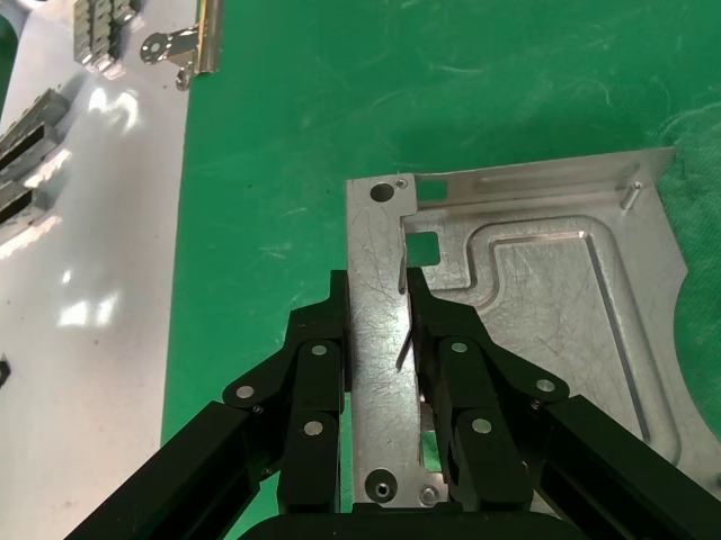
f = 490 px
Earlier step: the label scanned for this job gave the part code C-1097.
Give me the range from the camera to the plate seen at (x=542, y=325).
17.6 centimeters

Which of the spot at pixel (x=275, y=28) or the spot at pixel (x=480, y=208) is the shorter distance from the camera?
The spot at pixel (x=480, y=208)

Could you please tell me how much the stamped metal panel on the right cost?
I'm sorry, but the photo can't show what the panel cost.

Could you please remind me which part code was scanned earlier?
The part code scanned earlier was C-1097.

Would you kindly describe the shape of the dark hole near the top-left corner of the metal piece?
Round

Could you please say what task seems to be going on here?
The black gripper seems to be grasping or positioning a metal part on the green surface.

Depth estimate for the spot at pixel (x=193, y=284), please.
26.3 centimeters

